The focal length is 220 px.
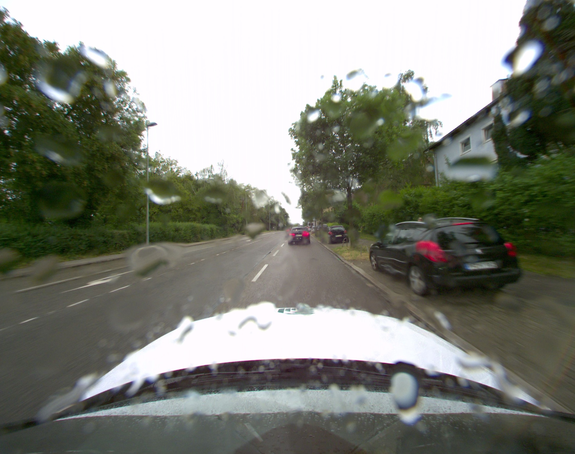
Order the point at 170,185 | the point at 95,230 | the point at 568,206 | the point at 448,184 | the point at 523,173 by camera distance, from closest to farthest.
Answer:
the point at 568,206 < the point at 523,173 < the point at 448,184 < the point at 95,230 < the point at 170,185

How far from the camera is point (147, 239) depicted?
20156 millimetres

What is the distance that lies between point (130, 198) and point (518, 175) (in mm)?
23864

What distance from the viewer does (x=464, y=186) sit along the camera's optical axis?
8.72 m

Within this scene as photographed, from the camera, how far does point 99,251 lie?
1518 centimetres

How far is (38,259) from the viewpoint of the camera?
1199 centimetres

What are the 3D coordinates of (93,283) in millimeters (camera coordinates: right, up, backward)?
(-5868, -1680, -6918)

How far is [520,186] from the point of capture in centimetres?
671

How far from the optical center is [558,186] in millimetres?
5528

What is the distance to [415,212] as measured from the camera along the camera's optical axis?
1338 centimetres

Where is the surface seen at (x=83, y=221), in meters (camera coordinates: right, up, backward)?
(-14.32, 0.41, -15.97)

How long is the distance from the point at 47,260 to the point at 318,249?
49.2 ft

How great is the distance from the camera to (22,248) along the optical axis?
11.1 metres

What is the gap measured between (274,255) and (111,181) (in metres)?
11.4

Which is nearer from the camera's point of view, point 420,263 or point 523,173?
point 420,263

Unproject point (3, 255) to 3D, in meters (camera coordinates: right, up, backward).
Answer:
(-13.06, -1.29, -10.57)

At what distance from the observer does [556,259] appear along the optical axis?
5939 mm

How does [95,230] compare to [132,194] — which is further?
[132,194]

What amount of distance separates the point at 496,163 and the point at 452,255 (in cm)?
702

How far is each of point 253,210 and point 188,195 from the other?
36238 millimetres

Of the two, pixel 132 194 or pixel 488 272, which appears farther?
pixel 132 194

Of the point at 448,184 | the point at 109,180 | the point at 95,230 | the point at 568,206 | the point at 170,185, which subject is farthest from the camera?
the point at 170,185

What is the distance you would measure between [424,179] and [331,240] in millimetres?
13333
